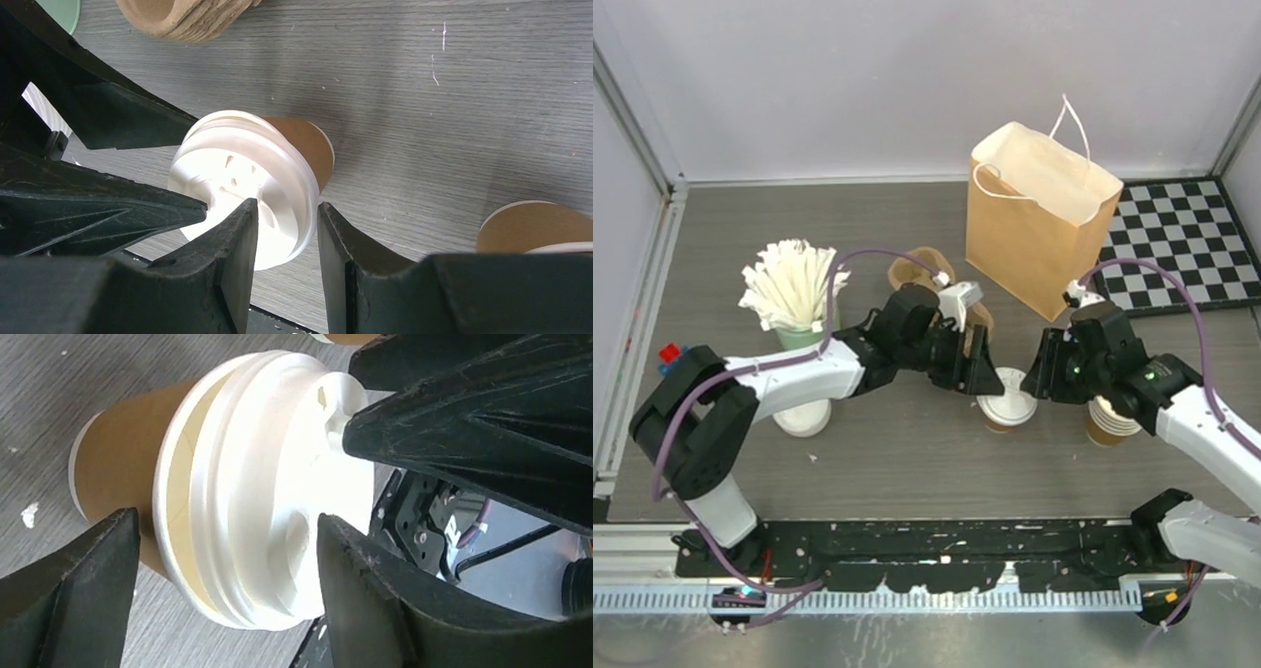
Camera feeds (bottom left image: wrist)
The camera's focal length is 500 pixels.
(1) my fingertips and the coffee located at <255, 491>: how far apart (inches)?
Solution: I'd put it at 0.8 in.
